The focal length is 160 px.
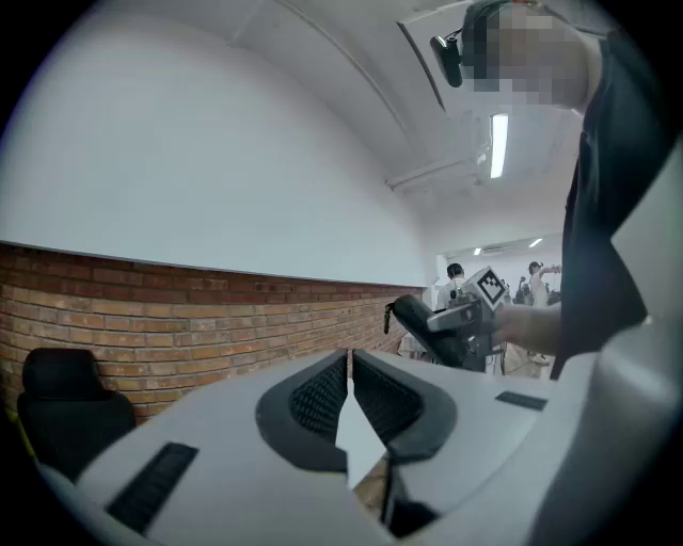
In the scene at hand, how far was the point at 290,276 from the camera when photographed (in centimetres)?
76.2

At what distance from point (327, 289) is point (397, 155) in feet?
6.927

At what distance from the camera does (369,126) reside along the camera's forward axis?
4.867ft

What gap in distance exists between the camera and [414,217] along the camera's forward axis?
2.961m

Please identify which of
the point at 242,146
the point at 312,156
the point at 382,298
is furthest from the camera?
the point at 382,298

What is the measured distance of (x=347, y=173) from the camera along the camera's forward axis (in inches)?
50.42

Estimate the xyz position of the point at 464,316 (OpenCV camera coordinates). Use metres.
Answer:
(0.200, 0.073, 0.224)

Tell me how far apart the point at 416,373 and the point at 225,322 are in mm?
803

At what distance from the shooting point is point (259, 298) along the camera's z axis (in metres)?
0.756

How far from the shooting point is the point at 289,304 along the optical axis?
0.886 meters

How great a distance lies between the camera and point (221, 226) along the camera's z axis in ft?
1.725

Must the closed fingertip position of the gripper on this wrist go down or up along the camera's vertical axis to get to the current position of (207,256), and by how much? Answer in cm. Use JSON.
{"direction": "up", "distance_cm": 11.0}

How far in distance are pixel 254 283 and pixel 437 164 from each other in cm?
231.1

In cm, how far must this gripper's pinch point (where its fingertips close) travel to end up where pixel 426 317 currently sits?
19.3

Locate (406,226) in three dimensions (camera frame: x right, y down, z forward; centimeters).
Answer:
(97.5, -71.2, 236.7)

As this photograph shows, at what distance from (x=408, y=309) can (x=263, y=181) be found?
0.821 meters

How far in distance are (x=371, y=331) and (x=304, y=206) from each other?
126.6cm

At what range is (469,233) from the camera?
267.6cm

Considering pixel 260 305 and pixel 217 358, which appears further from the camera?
pixel 260 305

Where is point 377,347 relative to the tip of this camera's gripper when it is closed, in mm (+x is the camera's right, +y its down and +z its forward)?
(343, 727, 1458)

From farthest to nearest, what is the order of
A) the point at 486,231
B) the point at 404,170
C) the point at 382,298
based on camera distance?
the point at 486,231 → the point at 404,170 → the point at 382,298

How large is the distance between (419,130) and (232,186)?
2175mm

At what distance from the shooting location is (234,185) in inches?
22.26

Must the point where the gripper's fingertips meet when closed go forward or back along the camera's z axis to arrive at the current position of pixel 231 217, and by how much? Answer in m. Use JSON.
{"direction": "forward", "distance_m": 0.446}

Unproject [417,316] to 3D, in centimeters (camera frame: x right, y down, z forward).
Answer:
(12.6, 7.5, 25.4)

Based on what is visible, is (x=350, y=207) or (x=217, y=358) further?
(x=350, y=207)

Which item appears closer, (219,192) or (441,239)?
(219,192)
